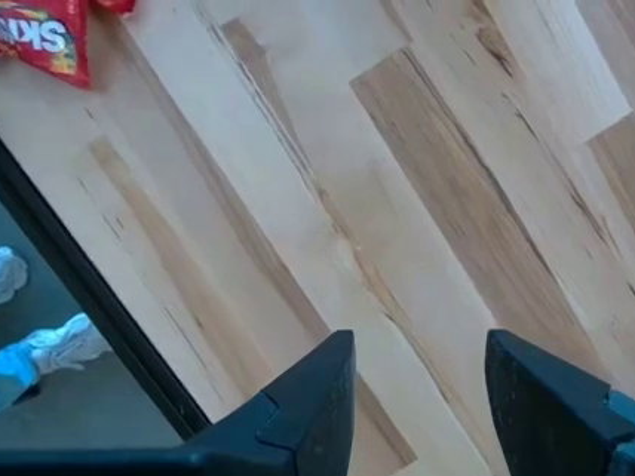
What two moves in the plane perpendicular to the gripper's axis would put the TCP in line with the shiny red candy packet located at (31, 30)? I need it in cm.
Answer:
19.0 centimeters to the left / 8.4 centimeters up
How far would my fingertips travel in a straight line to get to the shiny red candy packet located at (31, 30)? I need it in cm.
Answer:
About 27.0 centimeters
